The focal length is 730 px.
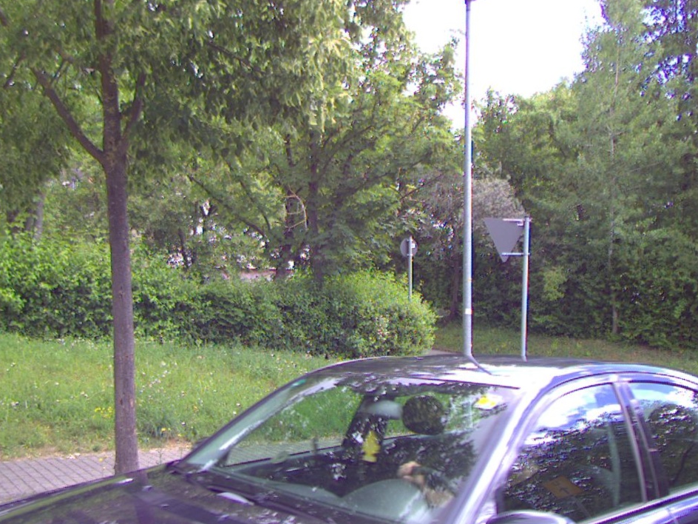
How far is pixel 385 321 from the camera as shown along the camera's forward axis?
15.4 meters

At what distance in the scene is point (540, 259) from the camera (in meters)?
25.4

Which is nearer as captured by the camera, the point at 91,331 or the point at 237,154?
the point at 237,154

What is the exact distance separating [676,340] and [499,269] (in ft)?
20.9

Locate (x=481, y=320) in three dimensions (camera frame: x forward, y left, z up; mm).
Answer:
(26466, -4579, -2015)

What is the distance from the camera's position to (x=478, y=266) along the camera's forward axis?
27.3m

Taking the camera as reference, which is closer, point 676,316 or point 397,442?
point 397,442

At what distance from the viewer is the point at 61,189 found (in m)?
24.1

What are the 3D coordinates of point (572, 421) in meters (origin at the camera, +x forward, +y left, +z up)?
(2.67, -0.78, -0.55)

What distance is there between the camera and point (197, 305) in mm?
12532

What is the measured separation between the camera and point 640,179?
75.7ft

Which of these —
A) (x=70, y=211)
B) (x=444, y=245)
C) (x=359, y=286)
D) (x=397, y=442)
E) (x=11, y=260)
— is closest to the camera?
(x=397, y=442)

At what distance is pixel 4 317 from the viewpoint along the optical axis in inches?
408

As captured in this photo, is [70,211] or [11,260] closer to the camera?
[11,260]

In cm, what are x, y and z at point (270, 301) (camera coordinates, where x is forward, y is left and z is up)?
(1328, 146, -70)

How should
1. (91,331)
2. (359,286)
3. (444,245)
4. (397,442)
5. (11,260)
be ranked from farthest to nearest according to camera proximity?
(444,245)
(359,286)
(91,331)
(11,260)
(397,442)

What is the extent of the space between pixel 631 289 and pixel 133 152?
808 inches

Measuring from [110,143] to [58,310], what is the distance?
694cm

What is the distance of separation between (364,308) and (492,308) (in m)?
12.5

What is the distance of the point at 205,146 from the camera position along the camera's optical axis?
4779 mm

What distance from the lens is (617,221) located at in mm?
22302

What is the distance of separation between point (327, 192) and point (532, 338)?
12.3 metres

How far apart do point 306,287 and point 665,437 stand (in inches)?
454
